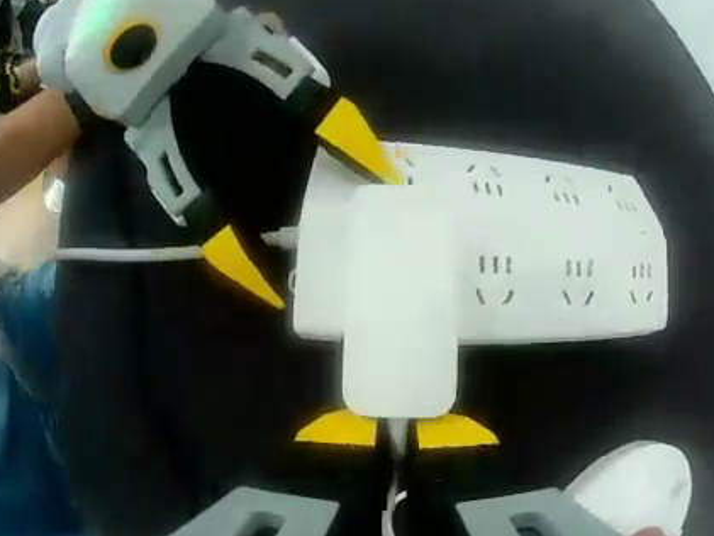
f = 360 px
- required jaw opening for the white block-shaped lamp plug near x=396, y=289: 32 mm.
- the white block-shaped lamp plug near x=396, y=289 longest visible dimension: 66 mm.
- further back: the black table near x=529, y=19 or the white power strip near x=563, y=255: The black table.
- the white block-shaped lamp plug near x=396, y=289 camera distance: 96 mm.
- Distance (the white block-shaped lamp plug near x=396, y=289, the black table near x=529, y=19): 296 mm.
